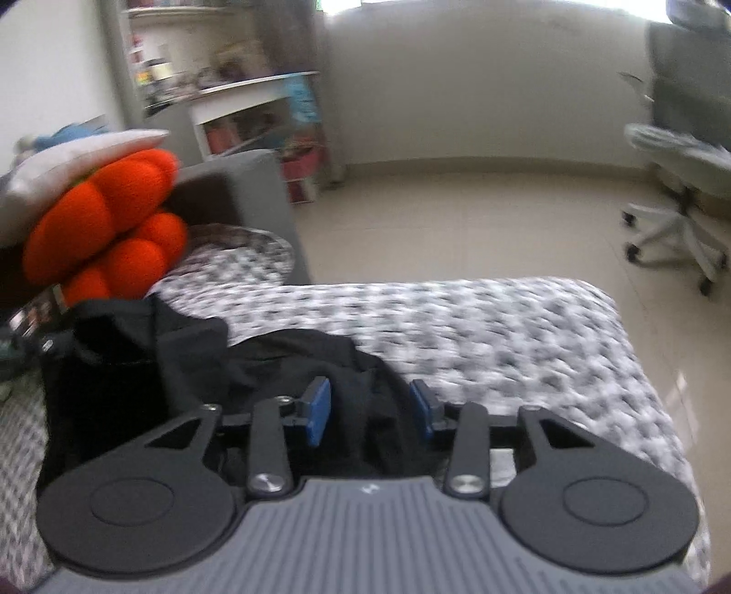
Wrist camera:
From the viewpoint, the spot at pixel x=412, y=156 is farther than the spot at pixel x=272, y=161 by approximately 1.24m.
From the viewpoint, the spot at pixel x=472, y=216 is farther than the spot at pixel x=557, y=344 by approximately 1.14m.
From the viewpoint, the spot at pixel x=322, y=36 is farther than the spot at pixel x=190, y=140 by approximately 0.46m.
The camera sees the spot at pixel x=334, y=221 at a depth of 1.60m.
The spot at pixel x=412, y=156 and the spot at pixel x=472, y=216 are 0.74m apart.
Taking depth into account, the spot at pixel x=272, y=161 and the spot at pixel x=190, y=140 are 0.61m apart.
